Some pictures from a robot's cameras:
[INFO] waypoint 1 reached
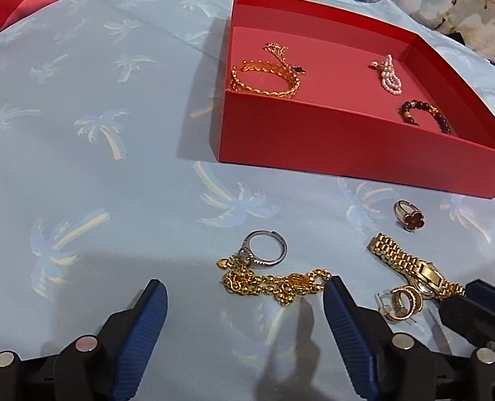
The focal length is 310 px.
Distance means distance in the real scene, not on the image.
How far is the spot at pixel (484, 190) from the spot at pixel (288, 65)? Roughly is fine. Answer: Just about 21 cm.
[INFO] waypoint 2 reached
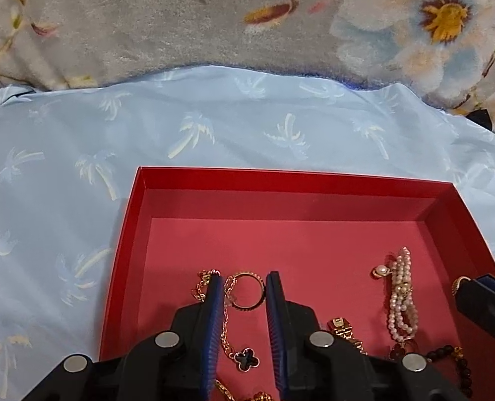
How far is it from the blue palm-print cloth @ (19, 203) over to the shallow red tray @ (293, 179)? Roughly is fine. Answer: Around 21 cm, point to point.
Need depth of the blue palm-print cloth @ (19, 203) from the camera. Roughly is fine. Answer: It's 20 cm away.
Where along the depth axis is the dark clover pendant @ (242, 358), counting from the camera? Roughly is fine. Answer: Maybe 15 cm.
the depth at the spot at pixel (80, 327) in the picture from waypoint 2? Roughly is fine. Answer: Close to 15 cm.
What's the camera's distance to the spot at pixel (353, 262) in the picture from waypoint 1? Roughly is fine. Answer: I'd estimate 15 cm.
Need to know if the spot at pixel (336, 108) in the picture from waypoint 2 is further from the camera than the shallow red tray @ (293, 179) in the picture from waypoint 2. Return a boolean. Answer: True
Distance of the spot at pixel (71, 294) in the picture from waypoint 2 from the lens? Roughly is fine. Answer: Depth: 17 cm.
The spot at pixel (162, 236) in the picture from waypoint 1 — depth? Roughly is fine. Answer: It's 14 cm away.
